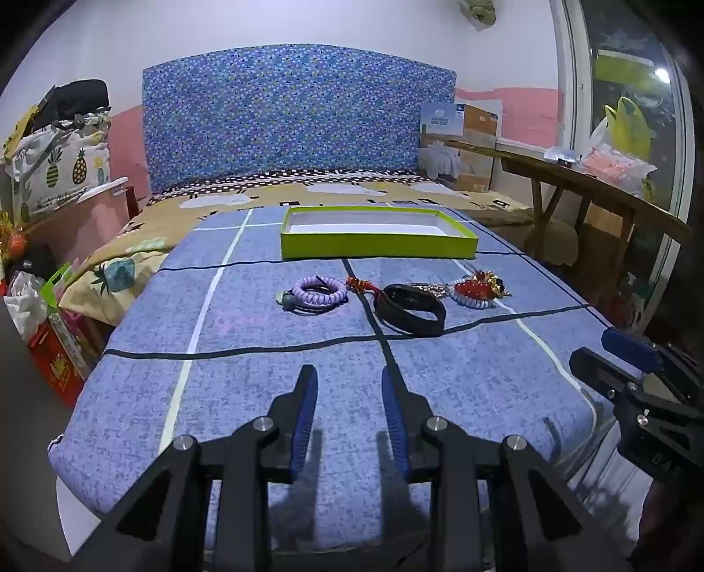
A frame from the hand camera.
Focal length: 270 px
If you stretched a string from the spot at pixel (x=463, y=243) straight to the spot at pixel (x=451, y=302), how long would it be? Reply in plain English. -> From the spot at pixel (x=463, y=243) to the spot at pixel (x=451, y=302) it is 13.3 centimeters.
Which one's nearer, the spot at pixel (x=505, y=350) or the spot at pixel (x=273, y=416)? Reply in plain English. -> Between the spot at pixel (x=505, y=350) and the spot at pixel (x=273, y=416), the lens is nearest to the spot at pixel (x=273, y=416).
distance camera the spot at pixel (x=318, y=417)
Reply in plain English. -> In camera coordinates, the spot at pixel (x=318, y=417) has a depth of 15.2 centimeters.
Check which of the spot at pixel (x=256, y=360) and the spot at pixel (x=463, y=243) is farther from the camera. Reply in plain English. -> Between the spot at pixel (x=256, y=360) and the spot at pixel (x=463, y=243), the more distant from the lens is the spot at pixel (x=463, y=243).
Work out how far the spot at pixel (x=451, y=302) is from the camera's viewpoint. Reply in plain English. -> From the viewpoint of this photo, the spot at pixel (x=451, y=302) is 27.2 centimeters away.
